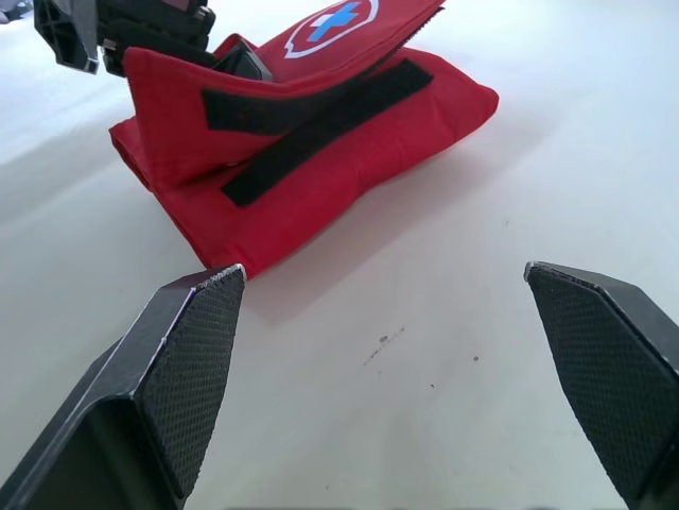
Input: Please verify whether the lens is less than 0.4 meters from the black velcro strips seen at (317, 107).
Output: Yes.
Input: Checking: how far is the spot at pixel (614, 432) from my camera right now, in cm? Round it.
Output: 7 centimeters or so.
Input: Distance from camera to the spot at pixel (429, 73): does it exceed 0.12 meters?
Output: Yes.
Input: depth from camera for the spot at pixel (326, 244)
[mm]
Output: Roughly 226 millimeters.
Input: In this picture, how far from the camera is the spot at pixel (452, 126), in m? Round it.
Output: 0.23 meters, roughly.
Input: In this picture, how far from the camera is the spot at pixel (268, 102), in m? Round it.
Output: 0.19 meters, roughly.
